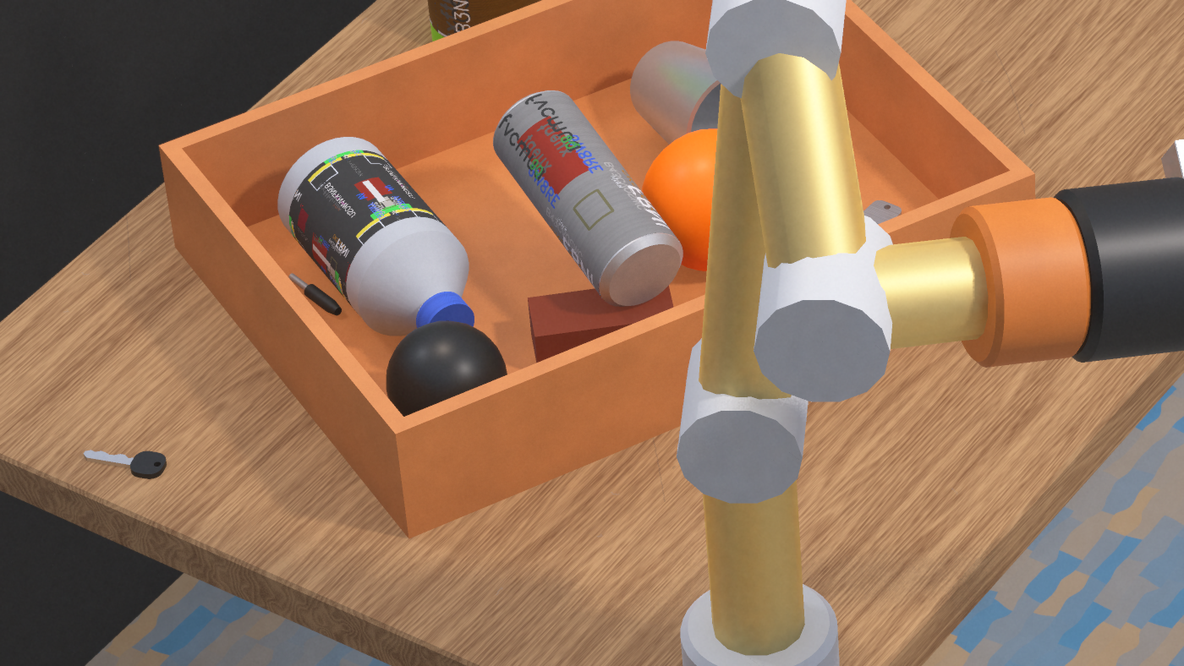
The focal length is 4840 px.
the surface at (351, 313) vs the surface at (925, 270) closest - the surface at (925, 270)
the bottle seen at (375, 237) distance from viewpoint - 2.69 m
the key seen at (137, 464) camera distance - 2.66 m
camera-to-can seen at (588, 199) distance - 2.68 m
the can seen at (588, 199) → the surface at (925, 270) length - 0.50 m
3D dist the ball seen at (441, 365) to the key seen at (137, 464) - 0.18 m
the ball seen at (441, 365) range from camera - 2.61 m
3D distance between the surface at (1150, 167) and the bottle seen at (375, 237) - 0.46 m
